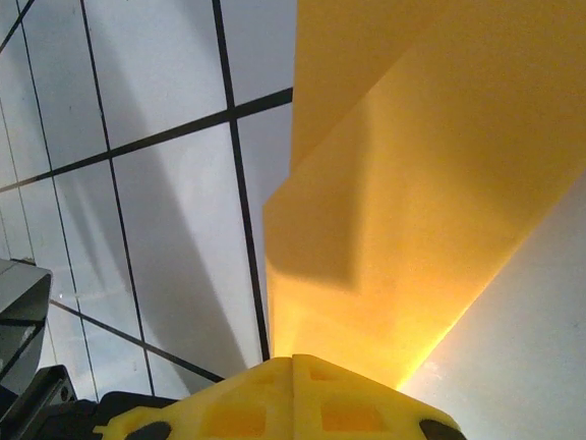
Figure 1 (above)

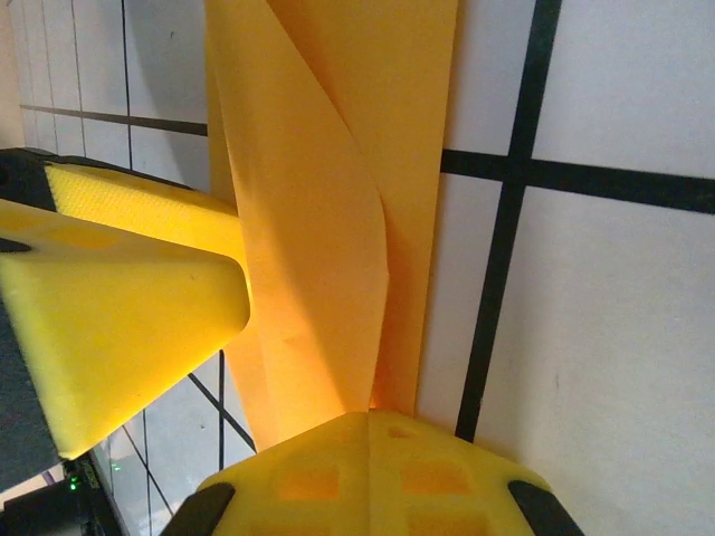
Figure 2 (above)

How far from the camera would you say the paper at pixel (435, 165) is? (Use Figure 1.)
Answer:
The camera sees the paper at pixel (435, 165) at a depth of 0.073 m.
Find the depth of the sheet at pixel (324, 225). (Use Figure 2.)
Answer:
Along the camera's viewing axis, the sheet at pixel (324, 225) is 0.098 m out.
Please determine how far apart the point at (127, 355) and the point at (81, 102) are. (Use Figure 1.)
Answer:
Measured point to point, the point at (127, 355) and the point at (81, 102) are 0.143 m apart.
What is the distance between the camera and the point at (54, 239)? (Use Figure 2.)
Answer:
The estimated depth of the point at (54, 239) from the camera is 0.074 m.
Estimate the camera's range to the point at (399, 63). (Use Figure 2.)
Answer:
Seen from the camera, the point at (399, 63) lies at a depth of 0.080 m.
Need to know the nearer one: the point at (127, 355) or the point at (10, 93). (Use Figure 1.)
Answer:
Out of the point at (127, 355) and the point at (10, 93), closest to the camera is the point at (127, 355).
